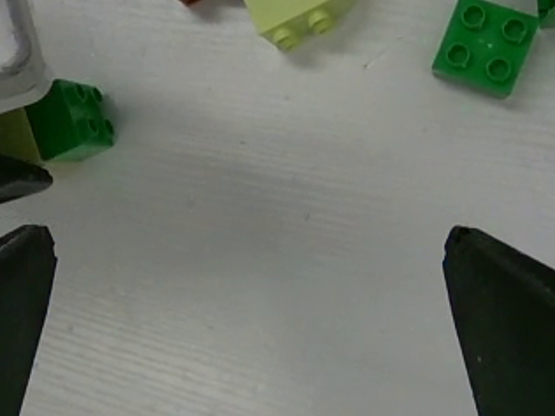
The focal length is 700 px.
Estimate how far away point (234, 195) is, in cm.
30.8
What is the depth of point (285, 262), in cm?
30.1
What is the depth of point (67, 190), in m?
0.329
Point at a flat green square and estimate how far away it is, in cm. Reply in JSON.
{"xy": [483, 43], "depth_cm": 26.3}
